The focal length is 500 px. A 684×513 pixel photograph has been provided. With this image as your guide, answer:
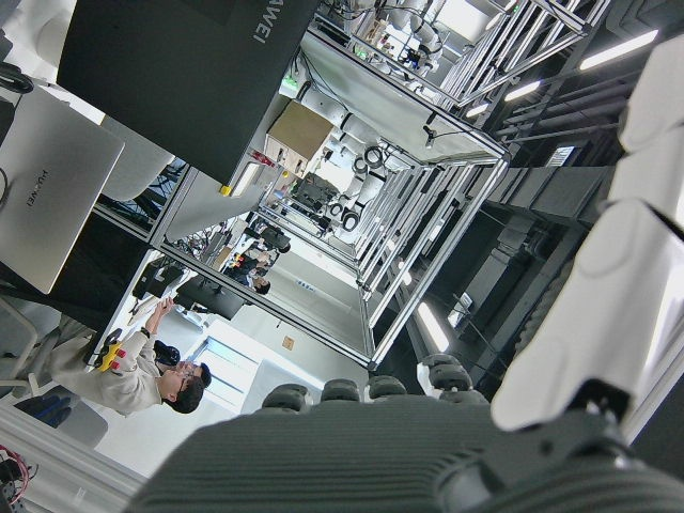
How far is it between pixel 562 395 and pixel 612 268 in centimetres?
2.8

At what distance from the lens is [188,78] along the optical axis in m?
0.727

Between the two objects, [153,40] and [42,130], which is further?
[42,130]

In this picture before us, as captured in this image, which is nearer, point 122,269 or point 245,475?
point 245,475

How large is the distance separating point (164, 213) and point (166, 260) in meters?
0.304

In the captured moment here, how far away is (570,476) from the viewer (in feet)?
0.279

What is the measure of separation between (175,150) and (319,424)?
2.406ft

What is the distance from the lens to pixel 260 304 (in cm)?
235.0

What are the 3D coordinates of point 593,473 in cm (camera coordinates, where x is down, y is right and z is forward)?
(3.6, 4.2, 8.4)

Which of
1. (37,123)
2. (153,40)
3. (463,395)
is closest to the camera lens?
(463,395)

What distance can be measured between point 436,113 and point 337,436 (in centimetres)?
218.6

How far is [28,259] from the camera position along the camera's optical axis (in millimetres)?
896

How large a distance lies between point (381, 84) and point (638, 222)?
2276 mm

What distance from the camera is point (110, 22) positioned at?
723 mm

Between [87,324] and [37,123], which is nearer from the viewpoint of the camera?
[37,123]

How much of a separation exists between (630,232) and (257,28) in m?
0.693

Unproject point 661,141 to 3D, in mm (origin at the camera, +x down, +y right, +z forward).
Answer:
(-27, 74, 114)

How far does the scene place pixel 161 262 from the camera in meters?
2.369

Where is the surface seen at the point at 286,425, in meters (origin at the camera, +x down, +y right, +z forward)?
(0.038, -0.013, 0.113)

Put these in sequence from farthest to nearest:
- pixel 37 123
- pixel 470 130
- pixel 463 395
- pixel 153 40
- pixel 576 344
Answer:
1. pixel 470 130
2. pixel 37 123
3. pixel 153 40
4. pixel 463 395
5. pixel 576 344

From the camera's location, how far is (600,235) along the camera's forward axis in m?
0.106

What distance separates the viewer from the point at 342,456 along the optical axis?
10.5 centimetres

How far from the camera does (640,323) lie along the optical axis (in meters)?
0.096
